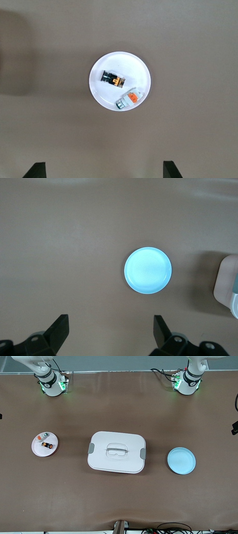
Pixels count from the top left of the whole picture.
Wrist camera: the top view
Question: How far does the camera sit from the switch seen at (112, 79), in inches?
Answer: It's 22.8 in away.

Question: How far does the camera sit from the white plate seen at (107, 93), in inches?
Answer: It's 24.5 in away.

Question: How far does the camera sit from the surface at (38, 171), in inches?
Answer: It's 5.2 in away.

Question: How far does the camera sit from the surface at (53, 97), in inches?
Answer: It's 25.2 in away.

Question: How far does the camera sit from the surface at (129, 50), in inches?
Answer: It's 23.2 in away.

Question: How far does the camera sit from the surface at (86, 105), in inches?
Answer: It's 25.4 in away.

